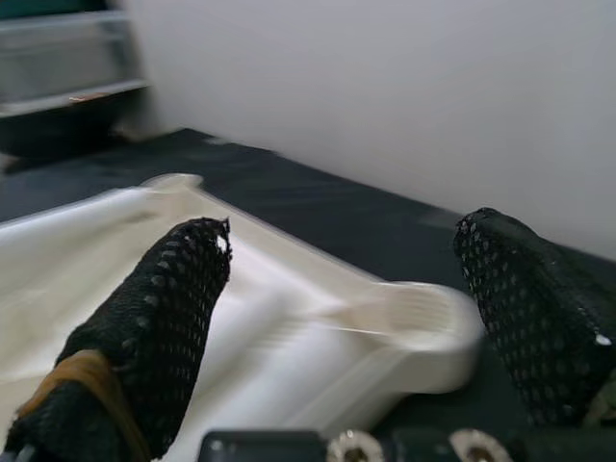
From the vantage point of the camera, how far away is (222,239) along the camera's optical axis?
9.5 cm

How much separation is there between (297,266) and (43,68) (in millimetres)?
789

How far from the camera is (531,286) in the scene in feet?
0.226

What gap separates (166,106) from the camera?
0.773 meters

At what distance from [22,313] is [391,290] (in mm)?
250

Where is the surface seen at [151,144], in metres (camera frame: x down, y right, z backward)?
(-0.158, -0.297, -0.739)

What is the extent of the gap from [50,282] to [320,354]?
230mm

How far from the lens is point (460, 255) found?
0.098 meters

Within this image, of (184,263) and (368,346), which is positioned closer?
(184,263)

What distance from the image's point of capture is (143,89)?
0.814 metres

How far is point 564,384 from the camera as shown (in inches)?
2.41

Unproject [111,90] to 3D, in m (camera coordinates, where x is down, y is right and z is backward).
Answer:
(-0.283, -0.406, -0.800)

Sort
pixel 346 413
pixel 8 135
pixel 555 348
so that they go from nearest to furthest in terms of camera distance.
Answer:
pixel 555 348, pixel 346 413, pixel 8 135

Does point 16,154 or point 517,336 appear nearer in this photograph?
point 517,336

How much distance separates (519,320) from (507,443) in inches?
0.99

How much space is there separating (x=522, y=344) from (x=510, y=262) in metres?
0.015

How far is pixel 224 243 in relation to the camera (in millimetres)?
96

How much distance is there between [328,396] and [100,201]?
0.270 metres

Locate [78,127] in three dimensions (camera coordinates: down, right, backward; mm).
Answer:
(-212, -485, -818)

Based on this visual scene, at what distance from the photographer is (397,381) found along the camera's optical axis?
19.3cm

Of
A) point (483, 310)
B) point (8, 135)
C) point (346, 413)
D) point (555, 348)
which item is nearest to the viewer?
point (555, 348)

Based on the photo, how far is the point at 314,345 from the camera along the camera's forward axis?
0.188 m

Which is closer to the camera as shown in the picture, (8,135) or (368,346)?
(368,346)
